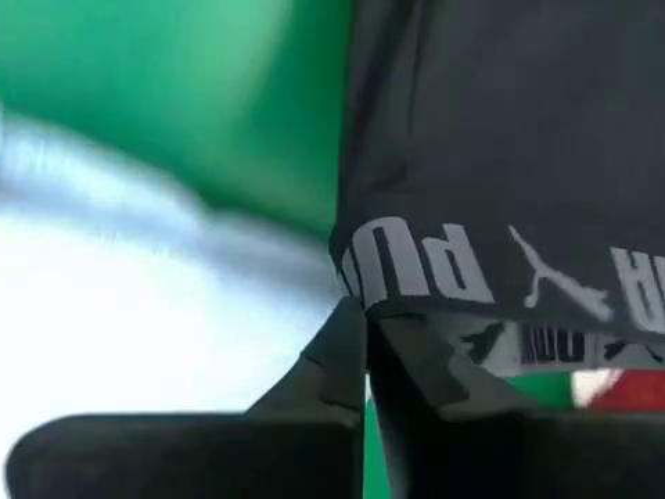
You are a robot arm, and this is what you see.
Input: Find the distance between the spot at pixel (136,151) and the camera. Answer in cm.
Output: 17.1 cm
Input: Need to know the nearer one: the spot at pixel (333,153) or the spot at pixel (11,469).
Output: the spot at pixel (11,469)
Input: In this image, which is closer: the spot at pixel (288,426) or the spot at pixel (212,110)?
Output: the spot at pixel (288,426)
